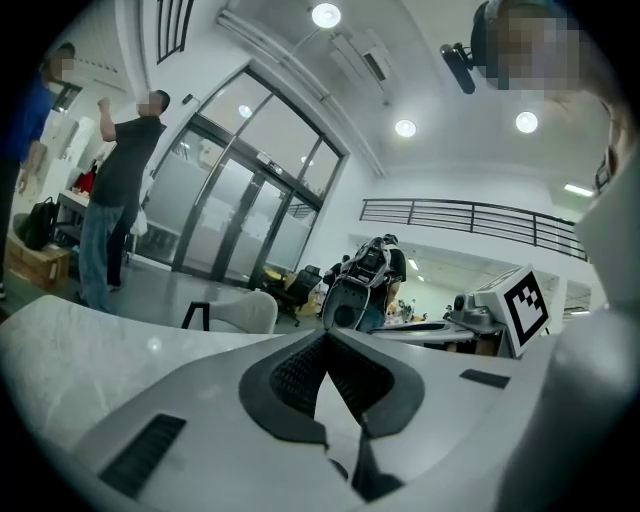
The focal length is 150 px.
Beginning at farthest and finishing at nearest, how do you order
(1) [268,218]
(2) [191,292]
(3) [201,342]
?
(1) [268,218] > (2) [191,292] > (3) [201,342]

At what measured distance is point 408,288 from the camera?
15.420 ft

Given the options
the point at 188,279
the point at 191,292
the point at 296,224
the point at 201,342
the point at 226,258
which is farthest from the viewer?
the point at 296,224

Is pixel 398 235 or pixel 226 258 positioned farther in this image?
pixel 398 235

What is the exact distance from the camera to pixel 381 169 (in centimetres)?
421.3

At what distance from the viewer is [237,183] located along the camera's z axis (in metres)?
2.450

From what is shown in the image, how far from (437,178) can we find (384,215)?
1.778 meters

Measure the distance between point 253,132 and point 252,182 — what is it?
3.484 ft

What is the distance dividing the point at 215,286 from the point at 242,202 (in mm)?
1633

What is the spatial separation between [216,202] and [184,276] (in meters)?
1.411

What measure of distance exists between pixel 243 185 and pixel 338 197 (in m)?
2.310

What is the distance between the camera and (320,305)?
10.601ft

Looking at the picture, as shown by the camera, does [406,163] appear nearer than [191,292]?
No

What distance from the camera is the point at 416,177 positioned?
360.3cm

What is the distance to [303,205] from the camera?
3.561 meters

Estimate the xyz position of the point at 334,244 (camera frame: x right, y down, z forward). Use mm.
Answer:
(299, -292, 4016)

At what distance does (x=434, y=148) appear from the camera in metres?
2.806

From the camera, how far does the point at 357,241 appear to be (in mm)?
4586

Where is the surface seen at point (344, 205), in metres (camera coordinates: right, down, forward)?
(0.581, -1.373, 4.012)

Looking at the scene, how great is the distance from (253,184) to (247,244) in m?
1.195

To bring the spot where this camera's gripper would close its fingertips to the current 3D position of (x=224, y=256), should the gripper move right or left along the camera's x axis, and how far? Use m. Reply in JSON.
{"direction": "left", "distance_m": 1.883}

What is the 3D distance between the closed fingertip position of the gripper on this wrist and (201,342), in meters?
0.481

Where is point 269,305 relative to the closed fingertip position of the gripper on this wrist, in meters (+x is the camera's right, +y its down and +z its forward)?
(-0.318, 0.236, 0.710)

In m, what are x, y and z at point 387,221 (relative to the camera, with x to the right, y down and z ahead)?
(1.696, -0.898, 3.773)

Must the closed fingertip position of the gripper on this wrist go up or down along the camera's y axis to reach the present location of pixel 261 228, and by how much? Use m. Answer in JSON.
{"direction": "up", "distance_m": 0.608}

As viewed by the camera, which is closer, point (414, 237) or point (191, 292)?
point (191, 292)

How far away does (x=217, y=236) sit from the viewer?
2426 mm
